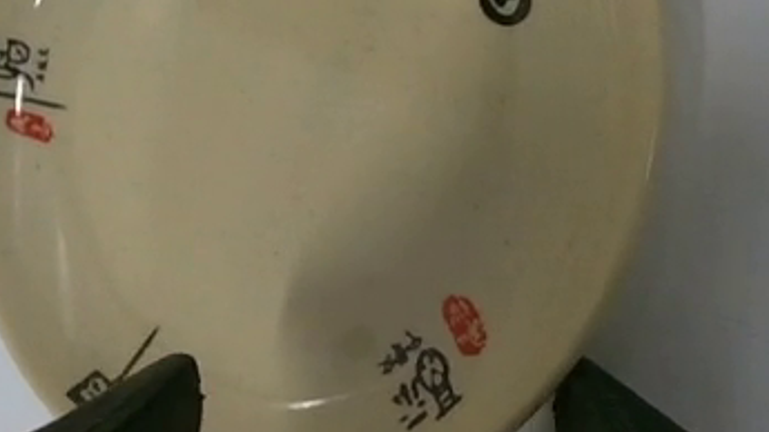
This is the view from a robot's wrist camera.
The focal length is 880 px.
Relative to the camera, the cream plate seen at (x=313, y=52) sits at a depth of one hundred fifty-seven millimetres.
To line up with the cream plate, the gripper must shift left.
